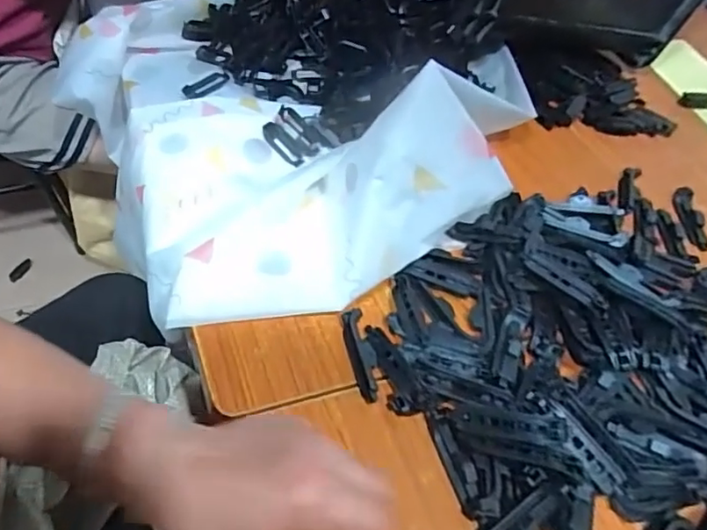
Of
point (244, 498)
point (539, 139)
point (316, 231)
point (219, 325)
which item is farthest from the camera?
point (539, 139)

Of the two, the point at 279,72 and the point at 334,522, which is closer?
the point at 334,522

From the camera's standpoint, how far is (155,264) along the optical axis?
1.558 feet

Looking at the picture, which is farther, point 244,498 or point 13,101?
point 13,101

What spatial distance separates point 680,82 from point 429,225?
0.546 metres

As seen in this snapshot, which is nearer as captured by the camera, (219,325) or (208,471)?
(208,471)

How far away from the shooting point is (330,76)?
0.667 m

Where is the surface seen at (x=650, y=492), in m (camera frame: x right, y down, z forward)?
(0.190, 0.146, 0.447)

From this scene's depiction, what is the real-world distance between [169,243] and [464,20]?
16.50 inches

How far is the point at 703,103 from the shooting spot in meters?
0.779

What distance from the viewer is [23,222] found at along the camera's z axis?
43.44 inches

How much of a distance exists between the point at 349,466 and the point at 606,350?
0.259 m

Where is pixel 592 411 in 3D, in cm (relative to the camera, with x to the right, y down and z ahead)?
(16.0, 9.7, 45.2)

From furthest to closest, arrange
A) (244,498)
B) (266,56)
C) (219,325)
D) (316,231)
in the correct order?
(266,56), (316,231), (219,325), (244,498)

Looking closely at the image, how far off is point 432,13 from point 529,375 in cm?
42.2

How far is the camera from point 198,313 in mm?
459

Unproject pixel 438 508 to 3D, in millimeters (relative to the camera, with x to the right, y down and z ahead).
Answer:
(51, 159, 424)

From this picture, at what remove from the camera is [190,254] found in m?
0.462

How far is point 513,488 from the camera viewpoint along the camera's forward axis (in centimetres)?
43.1

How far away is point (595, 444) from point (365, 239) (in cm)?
20.6

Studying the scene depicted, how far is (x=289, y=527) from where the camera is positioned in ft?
0.964

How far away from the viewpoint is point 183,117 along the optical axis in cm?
56.6

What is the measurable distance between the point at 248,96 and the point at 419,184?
0.239m
